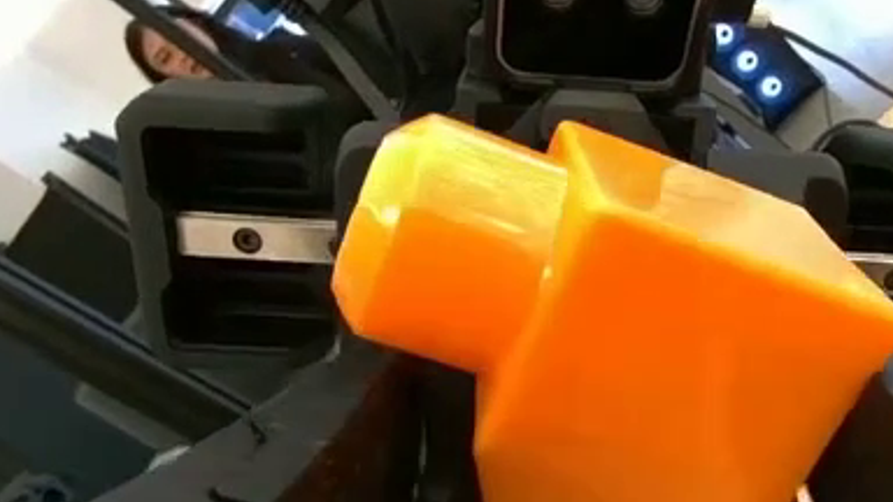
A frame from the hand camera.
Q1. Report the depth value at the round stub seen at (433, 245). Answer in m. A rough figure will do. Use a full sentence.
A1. From where the picture was taken, the round stub seen at (433, 245) is about 0.08 m away.

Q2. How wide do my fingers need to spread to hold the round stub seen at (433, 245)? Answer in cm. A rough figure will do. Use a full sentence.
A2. In reality, the round stub seen at (433, 245) is 2 cm wide.

